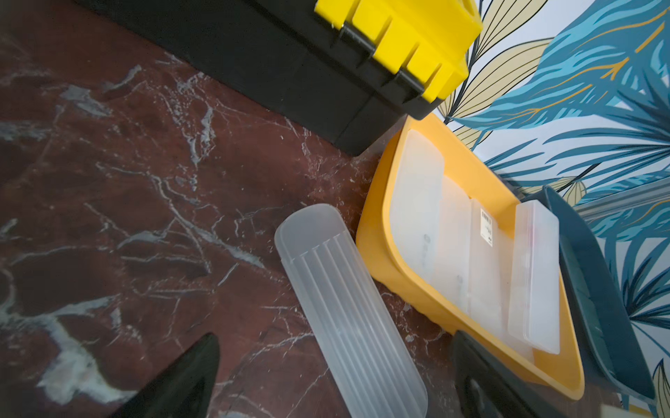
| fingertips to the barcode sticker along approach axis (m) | 0.275 |
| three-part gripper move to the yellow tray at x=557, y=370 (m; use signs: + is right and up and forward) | (+0.295, -0.231, +0.122) |
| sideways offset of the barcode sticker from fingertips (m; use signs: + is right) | +0.256 |
